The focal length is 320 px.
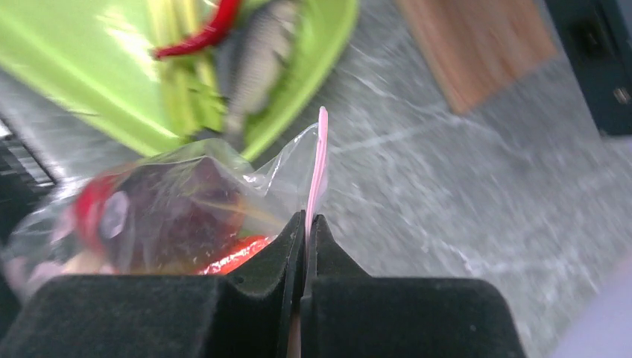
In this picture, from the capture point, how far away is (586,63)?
0.206m

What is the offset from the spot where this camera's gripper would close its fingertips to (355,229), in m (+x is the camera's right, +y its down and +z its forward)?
(0.047, 0.046, 0.254)

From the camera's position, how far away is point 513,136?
0.487 metres

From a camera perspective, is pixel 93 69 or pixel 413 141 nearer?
pixel 93 69

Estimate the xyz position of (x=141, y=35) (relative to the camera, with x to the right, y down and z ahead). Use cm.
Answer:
(-19.4, -15.3, 34.4)

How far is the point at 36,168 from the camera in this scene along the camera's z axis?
12.34 inches

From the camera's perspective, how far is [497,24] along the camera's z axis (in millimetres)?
477

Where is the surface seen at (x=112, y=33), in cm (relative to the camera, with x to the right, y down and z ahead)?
(-22.1, -15.1, 33.7)

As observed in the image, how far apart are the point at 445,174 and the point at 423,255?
0.114 metres

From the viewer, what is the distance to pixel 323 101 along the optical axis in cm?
40.3

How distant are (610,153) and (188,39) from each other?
2.195 ft

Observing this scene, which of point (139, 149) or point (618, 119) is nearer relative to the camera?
point (618, 119)

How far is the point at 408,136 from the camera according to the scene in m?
0.434

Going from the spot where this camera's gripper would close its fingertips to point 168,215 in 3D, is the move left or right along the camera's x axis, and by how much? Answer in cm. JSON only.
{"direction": "left", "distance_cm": 8.3}

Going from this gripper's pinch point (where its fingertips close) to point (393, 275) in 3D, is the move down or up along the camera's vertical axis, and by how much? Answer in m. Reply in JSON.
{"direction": "down", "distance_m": 0.107}

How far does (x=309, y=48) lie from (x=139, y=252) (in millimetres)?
302

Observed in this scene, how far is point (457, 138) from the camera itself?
45.7 centimetres

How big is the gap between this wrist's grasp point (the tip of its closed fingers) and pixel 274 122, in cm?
17.8

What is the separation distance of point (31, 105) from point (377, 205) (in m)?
0.386

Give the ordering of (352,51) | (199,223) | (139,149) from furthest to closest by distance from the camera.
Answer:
(352,51) → (139,149) → (199,223)

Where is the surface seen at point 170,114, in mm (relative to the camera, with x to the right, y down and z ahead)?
(-156, -65, 331)

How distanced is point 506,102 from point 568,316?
34.3 cm

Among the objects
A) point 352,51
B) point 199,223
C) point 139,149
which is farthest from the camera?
point 352,51

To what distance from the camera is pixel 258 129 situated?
0.351 m

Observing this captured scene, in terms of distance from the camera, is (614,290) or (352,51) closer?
(352,51)

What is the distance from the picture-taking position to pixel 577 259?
19.94 inches

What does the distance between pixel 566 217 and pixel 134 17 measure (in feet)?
2.149
